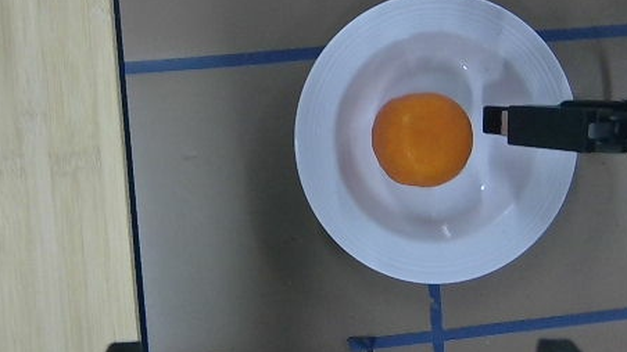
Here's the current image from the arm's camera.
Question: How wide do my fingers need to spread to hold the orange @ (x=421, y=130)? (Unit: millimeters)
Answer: 73

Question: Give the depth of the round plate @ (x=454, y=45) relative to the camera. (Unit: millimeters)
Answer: 506

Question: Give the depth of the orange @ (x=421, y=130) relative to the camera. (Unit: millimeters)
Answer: 455

